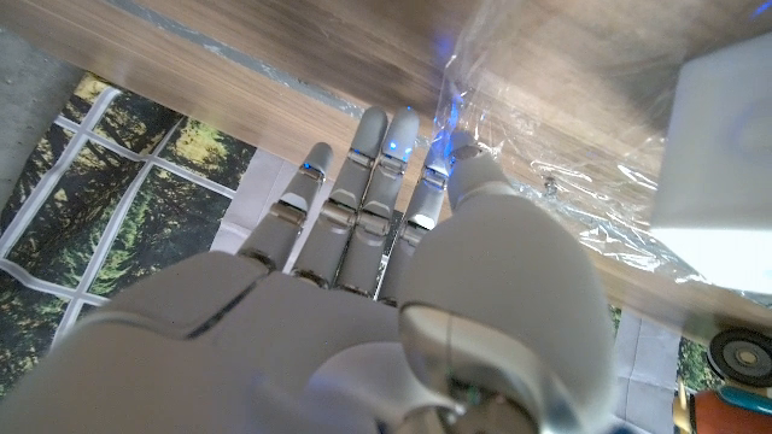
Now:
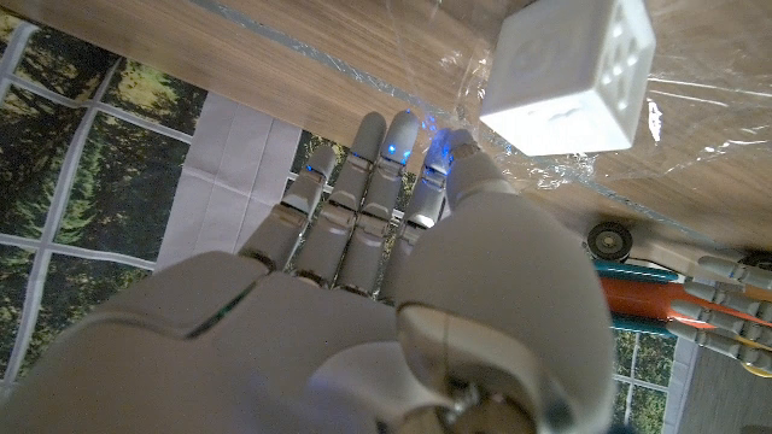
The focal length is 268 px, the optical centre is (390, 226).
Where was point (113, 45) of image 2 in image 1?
[178, 105]
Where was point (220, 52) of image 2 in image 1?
[265, 112]
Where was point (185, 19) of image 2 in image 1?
[231, 80]
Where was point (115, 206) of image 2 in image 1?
[151, 258]
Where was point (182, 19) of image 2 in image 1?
[229, 80]
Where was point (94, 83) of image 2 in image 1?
[158, 139]
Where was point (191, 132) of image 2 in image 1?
[234, 186]
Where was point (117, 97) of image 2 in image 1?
[173, 152]
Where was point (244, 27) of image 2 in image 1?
[287, 86]
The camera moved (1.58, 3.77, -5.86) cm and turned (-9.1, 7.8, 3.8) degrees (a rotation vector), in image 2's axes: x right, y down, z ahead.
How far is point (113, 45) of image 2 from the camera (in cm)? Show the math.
Match in image 1: (178, 105)
Lens distortion: small, but non-square pixels can throw off triangulation
Depth ≈ 36.7 cm
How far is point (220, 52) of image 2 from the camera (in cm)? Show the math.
Match in image 1: (265, 112)
Lens distortion: small, but non-square pixels can throw off triangulation
Depth ≈ 29.2 cm
